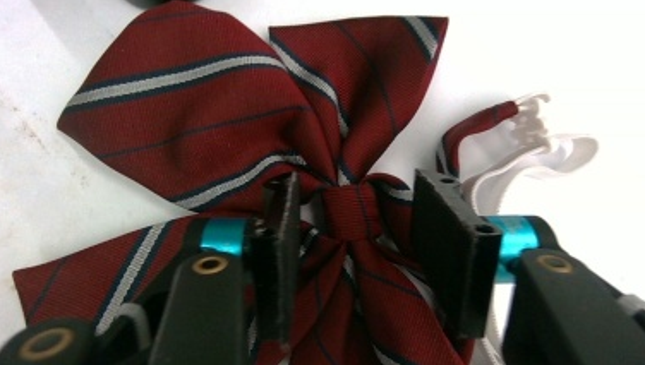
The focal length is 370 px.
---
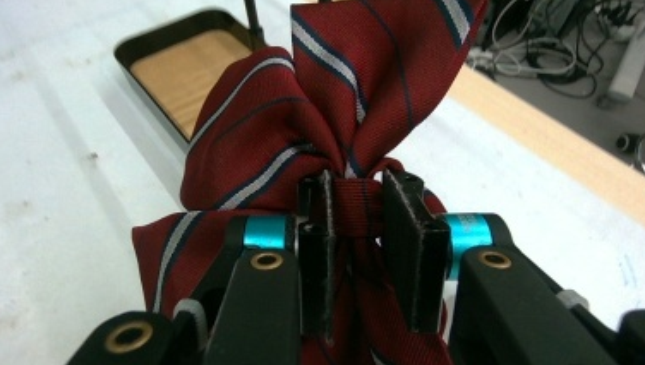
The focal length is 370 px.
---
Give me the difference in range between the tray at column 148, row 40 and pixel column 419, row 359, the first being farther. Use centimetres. 21.1 cm.
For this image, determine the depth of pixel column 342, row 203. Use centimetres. 10.5 cm.
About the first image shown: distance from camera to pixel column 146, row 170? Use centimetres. 11.1 cm.
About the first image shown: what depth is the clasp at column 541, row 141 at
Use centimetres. 12.0 cm.
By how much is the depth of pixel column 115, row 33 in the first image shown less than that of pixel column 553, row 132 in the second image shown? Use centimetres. 18.5 cm.
